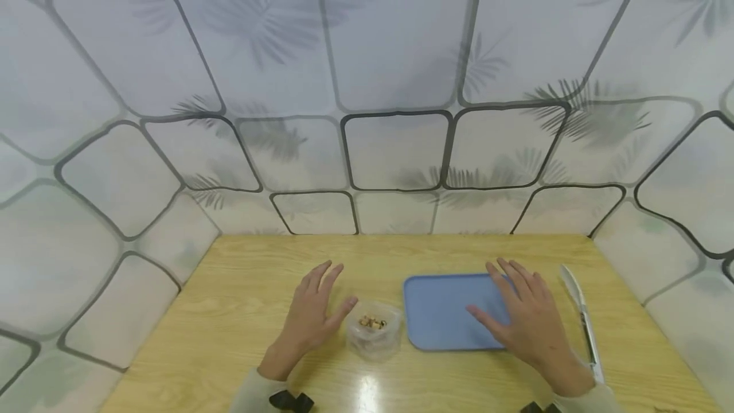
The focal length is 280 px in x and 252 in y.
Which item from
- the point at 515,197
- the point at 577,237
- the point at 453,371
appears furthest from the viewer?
the point at 577,237

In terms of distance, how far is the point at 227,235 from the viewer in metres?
0.76

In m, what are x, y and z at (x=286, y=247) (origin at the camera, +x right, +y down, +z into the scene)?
(-0.211, 0.121, 0.730)

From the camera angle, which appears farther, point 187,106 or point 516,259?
point 516,259

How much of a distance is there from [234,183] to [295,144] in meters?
0.20

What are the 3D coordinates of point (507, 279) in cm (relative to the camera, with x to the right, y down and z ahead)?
(22.7, 13.2, 44.3)

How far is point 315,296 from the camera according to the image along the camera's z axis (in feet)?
1.57

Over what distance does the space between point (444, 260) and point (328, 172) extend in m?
0.35

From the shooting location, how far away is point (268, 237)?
2.478 ft

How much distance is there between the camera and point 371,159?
1.745 ft

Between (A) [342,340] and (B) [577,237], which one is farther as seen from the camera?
(B) [577,237]

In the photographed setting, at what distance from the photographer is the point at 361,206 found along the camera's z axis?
2.119 feet

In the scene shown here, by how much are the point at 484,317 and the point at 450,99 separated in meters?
0.39

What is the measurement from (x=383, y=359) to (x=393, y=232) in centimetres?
32.0

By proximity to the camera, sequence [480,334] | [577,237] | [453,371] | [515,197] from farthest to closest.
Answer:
[577,237]
[515,197]
[480,334]
[453,371]

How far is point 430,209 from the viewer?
2.087ft

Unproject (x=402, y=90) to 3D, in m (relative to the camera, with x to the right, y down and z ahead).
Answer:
(0.058, -0.202, 0.434)

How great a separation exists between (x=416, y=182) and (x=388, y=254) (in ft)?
0.70

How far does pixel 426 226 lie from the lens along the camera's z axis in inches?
27.20

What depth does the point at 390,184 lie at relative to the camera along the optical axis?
1.905ft

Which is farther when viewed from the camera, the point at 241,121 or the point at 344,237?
the point at 344,237

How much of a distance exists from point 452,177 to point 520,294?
10.31 inches

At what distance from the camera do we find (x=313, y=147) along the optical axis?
0.52 m
